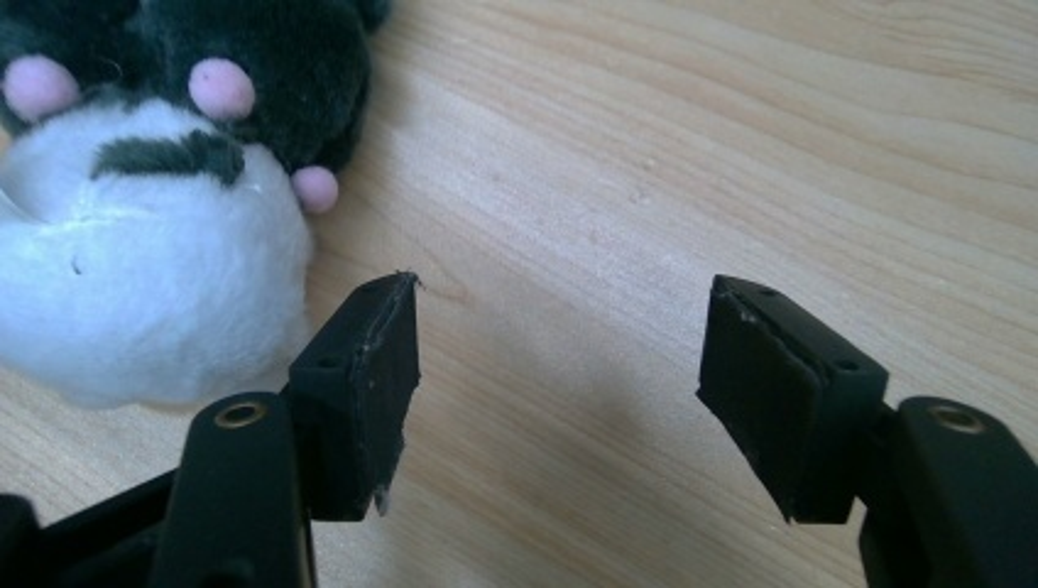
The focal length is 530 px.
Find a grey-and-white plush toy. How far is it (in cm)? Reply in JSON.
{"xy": [157, 246], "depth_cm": 7.8}
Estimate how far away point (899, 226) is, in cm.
14.2
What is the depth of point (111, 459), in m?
0.115
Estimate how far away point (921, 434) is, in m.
0.062
